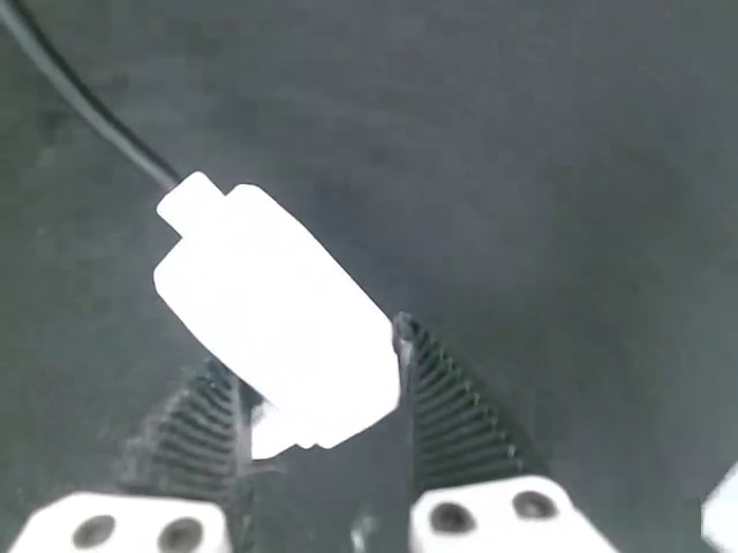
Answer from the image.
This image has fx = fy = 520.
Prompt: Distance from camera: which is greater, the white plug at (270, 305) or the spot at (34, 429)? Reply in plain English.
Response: The more distant is the spot at (34, 429).

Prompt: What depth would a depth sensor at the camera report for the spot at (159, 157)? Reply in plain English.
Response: I'd estimate 5.1 in.

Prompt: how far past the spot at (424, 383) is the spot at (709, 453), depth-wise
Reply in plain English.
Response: 3.3 in behind.

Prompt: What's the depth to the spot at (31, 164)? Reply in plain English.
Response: I'd estimate 4.9 in.

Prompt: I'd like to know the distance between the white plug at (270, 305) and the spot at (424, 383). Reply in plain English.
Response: It's about 1.6 in.

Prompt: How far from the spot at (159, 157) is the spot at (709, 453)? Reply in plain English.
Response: It comes to 8.2 in.

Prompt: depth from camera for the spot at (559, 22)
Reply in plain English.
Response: Looks like 5.3 in.

